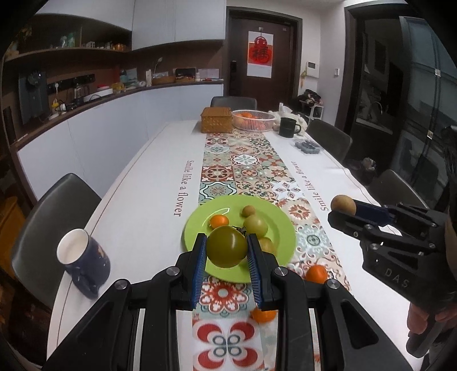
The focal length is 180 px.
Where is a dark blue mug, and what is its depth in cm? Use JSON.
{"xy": [82, 264], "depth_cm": 18.9}
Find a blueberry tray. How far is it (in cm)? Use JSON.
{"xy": [307, 146], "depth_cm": 70.2}
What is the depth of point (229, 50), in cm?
161.8
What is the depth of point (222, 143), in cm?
73.5
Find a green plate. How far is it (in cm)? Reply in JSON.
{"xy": [282, 225], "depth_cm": 35.0}
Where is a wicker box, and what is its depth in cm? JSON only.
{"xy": [216, 120], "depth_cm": 80.6}
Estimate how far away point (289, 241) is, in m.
0.315
